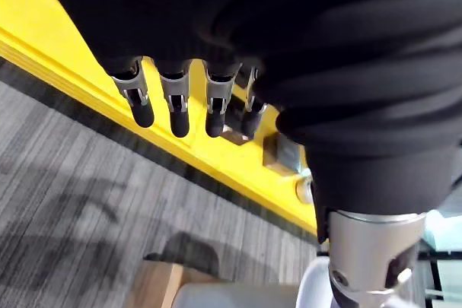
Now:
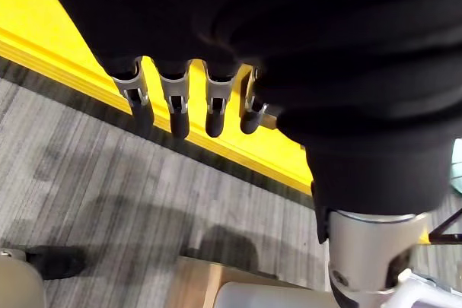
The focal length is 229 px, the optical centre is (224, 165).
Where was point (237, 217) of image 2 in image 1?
[202, 225]
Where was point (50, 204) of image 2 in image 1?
[8, 198]
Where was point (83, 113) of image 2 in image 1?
[55, 111]
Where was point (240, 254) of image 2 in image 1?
[201, 261]
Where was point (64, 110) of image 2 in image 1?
[35, 105]
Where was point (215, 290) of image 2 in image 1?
[175, 290]
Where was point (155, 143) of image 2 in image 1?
[127, 147]
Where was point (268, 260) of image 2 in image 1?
[228, 267]
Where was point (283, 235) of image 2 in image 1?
[243, 245]
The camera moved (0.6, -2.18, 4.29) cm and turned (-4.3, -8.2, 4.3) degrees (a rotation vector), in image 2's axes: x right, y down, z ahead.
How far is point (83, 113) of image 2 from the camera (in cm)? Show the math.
Same point in image 1: (55, 111)
Lens distortion: small
With the camera's turn undone = (55, 111) rotated by (4.3, 8.2, -4.3) degrees = (95, 109)
Disparity in x = 95 - 83 = 12 px
Pixels from centre = 95 - 224 = -129 px
Depth = (focal length · move right - pixels from centre · move ahead) / disparity = (229 · 0.6 - (-129) · 4.29) / 12 = (137.4 - (-553.41)) / 12 = 690.81 / 12 = 57.6 cm
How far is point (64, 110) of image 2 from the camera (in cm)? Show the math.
Same point in image 1: (35, 105)
Lens distortion: small
With the camera's turn undone = (35, 105) rotated by (4.3, 8.2, -4.3) degrees = (78, 105)
Disparity in x = 78 - 64 = 14 px
Pixels from centre = 78 - 224 = -146 px
Depth = (focal length · move right - pixels from centre · move ahead) / disparity = (229 · 0.6 - (-146) · 4.29) / 14 = (137.4 - (-626.34)) / 14 = 763.74 / 14 = 54.6 cm
